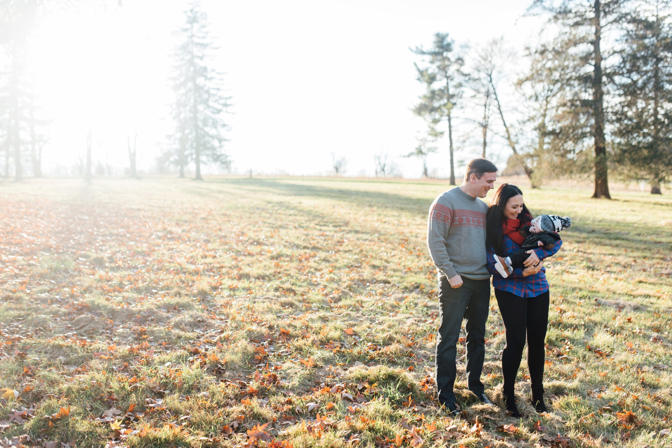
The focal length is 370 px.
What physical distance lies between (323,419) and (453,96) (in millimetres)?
34506

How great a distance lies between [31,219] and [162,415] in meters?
12.3

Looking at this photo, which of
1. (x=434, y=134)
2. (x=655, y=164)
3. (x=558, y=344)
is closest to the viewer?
(x=558, y=344)

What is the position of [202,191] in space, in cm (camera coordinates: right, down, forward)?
(-848, -206, 2334)

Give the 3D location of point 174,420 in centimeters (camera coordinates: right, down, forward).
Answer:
(-146, 179, 334)

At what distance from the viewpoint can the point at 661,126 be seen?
1630 cm

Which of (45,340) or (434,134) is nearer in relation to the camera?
(45,340)

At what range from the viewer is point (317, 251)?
9.74 meters

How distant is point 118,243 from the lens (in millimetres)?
9898

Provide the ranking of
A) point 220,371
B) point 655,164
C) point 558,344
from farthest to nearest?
point 655,164, point 558,344, point 220,371

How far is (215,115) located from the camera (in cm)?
3822

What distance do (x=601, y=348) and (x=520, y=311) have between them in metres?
2.52

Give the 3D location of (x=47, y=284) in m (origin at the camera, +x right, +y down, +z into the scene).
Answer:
(-5.14, 1.08, 6.54)

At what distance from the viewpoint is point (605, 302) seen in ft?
21.1

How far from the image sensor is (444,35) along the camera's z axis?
3322 centimetres

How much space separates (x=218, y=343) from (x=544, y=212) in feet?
47.5

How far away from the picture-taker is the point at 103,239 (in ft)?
33.5

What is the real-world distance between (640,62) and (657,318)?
54.2 feet

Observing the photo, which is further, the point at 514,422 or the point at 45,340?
the point at 45,340

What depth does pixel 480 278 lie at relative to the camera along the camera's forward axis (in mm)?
3432

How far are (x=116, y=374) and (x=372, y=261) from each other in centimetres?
587

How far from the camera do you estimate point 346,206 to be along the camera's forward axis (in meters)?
18.0
